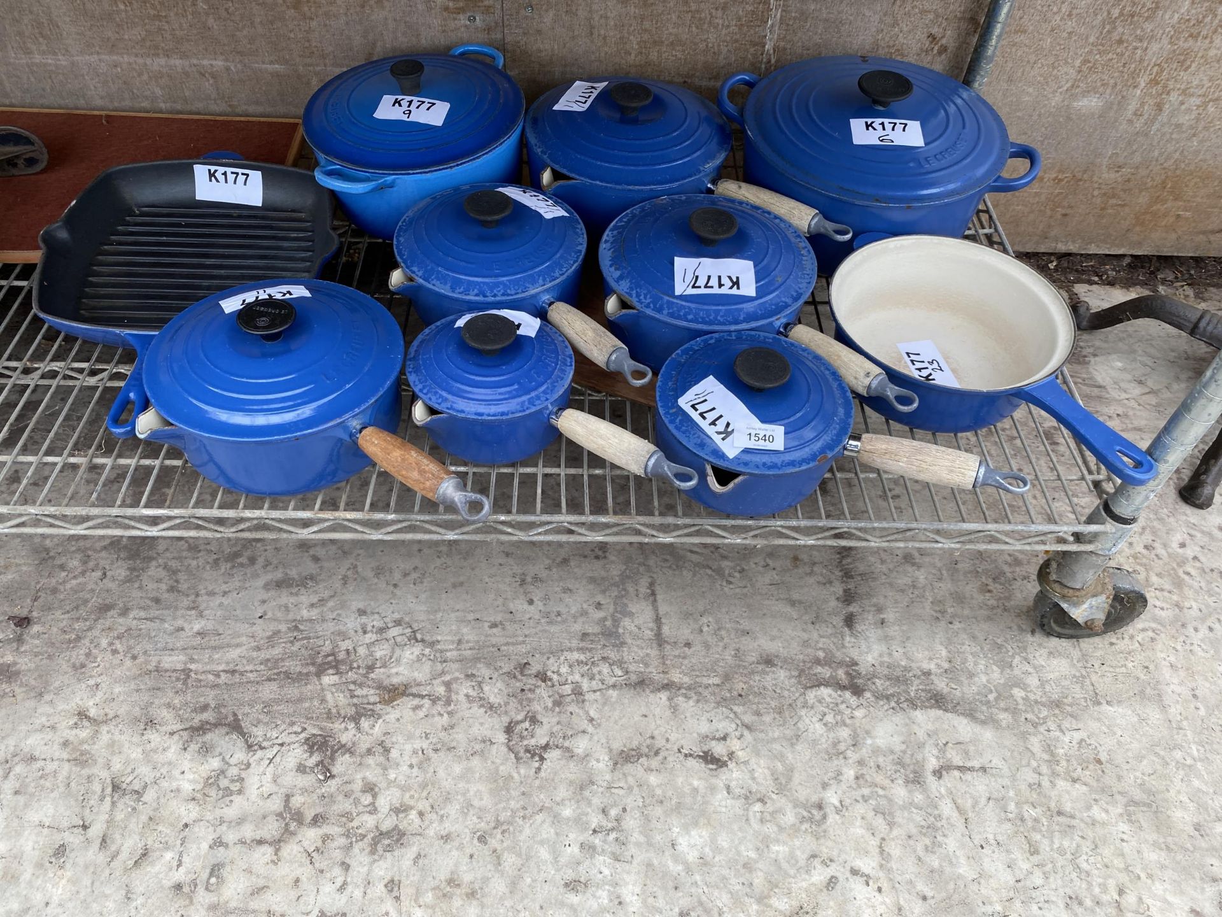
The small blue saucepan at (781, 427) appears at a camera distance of 95 cm.
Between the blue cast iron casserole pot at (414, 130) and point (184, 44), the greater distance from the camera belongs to point (184, 44).
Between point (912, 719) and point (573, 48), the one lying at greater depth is point (573, 48).
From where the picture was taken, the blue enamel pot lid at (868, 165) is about 110 cm away.
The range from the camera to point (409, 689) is 114 cm.
